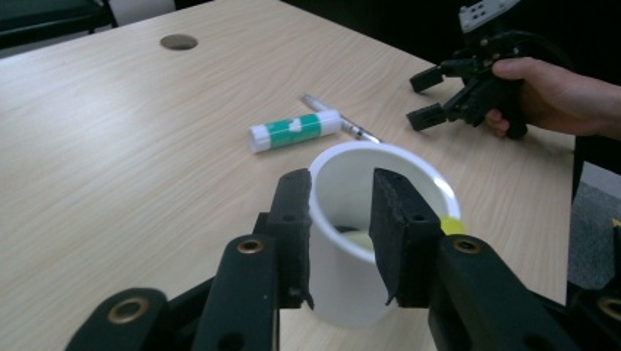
(1) Quick one: the surface at [585, 94] nearer the lens than the surface at [274, 34]?
Solution: yes
(2) Quick one: the surface at [220, 53] nearer the lens than the surface at [227, 164]?
Solution: no
(3) Quick one: the surface at [390, 57] nearer the lens than the surface at [525, 100]?
Solution: no
(4) Looking at this photo, what's the depth of the surface at [270, 37]? No need to be exact.
Solution: 49 cm
(5) need distance the surface at [220, 53] to the surface at [227, 164]
No need to be exact.
Solution: 21 cm
